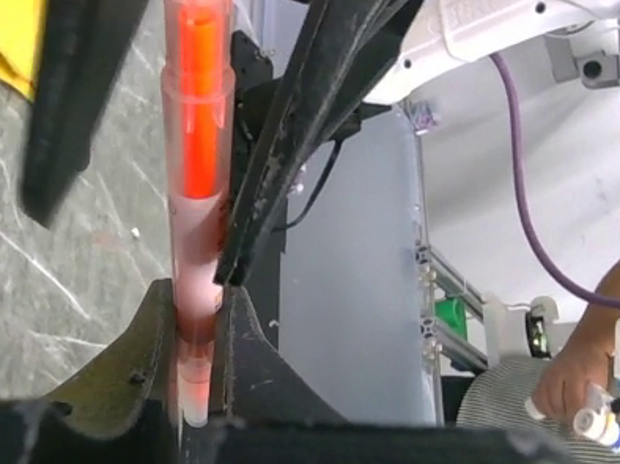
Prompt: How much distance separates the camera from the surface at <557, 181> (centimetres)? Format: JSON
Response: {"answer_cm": 151.1}

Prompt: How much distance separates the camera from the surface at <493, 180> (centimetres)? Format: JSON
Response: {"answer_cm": 147.7}

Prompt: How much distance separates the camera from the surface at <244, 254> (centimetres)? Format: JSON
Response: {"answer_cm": 9.6}

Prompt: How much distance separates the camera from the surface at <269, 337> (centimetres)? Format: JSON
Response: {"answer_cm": 58.2}

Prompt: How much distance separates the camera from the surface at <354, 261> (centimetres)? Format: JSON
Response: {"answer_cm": 78.8}

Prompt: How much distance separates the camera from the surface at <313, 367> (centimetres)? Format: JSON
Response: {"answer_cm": 64.5}

